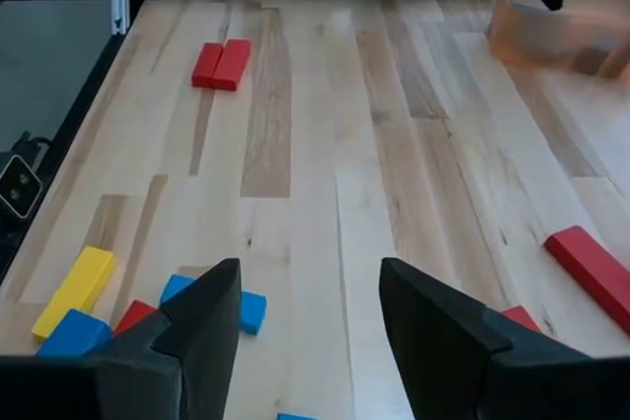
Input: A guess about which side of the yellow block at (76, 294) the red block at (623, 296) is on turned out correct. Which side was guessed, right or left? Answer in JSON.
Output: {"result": "right"}
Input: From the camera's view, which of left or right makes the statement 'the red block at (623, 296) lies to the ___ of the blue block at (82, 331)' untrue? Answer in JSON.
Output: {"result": "left"}
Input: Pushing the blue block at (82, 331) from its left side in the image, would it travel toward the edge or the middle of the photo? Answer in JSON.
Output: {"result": "the middle"}
